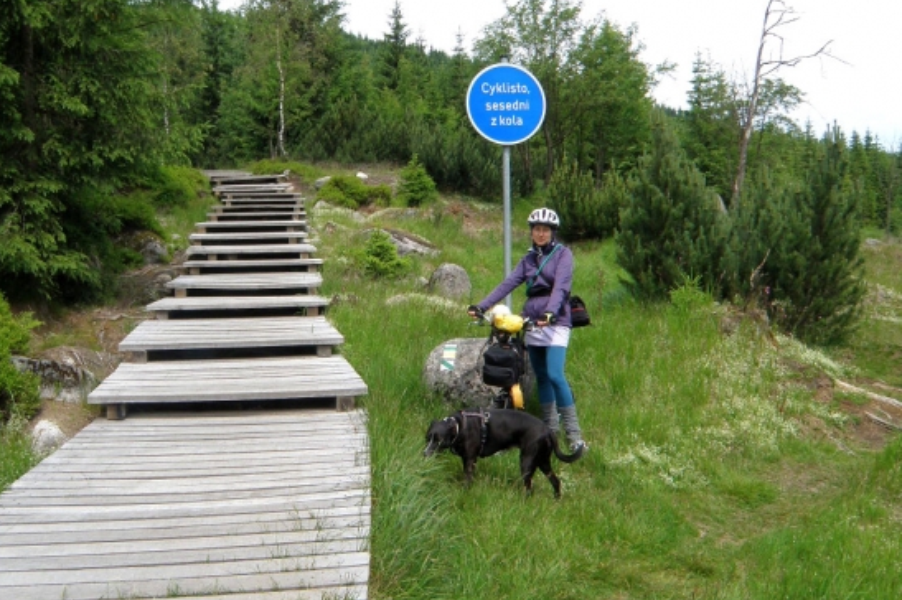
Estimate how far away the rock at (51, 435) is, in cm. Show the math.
Endpoints: (32, 449), (59, 427)
True size ≈ 25.4 cm
Size in pixels = √((59 − 32)² + (449 − 427)²) = 35 px
Focal length ≈ 660 px
Depth = focal length × true size ÷ size in pixels = 660 × 25.4 ÷ 35 = 479.0 cm
